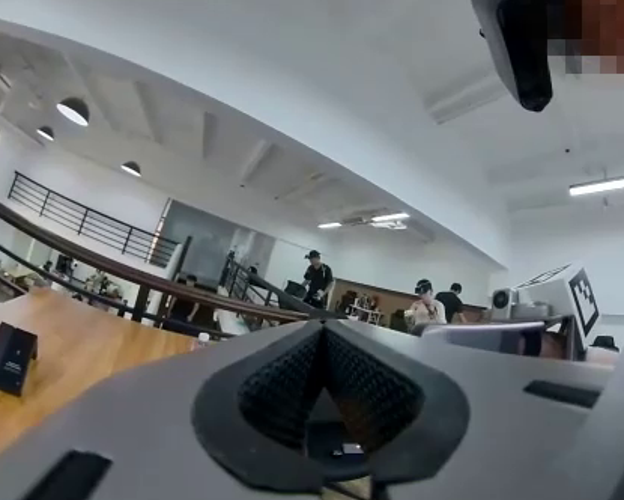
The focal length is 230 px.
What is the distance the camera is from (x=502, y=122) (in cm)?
180.2

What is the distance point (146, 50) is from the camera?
93.5cm

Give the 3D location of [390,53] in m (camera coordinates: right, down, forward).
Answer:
(0.810, -2.019, 1.746)

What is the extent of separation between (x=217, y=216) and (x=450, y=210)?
6044 millimetres

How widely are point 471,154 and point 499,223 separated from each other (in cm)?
130.3

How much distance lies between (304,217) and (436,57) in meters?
6.116

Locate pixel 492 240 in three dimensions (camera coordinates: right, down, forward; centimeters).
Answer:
(259.6, -5.2, 276.3)

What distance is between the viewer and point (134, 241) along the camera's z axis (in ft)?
18.037

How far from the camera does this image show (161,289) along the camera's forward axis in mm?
1193

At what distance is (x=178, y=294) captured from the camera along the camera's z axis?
4.053 ft

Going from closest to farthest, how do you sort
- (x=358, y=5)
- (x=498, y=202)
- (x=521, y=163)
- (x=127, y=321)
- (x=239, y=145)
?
(x=127, y=321) → (x=358, y=5) → (x=521, y=163) → (x=498, y=202) → (x=239, y=145)

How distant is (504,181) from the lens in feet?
8.757

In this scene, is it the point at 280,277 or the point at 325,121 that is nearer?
the point at 325,121

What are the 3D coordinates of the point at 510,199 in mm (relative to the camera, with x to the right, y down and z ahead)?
(3335, -723, 2992)

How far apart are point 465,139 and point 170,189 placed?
6.896 metres

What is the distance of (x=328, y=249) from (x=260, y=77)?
6.492 m

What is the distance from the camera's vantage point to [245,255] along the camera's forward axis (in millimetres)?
7030

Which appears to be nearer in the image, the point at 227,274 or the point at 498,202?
the point at 498,202

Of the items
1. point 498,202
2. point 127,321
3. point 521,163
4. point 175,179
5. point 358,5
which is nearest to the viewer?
point 127,321

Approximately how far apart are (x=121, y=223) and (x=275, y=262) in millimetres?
4547

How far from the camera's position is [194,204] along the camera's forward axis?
6.090 meters

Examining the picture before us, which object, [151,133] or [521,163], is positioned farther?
[151,133]

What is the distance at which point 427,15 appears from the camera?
3.806 ft
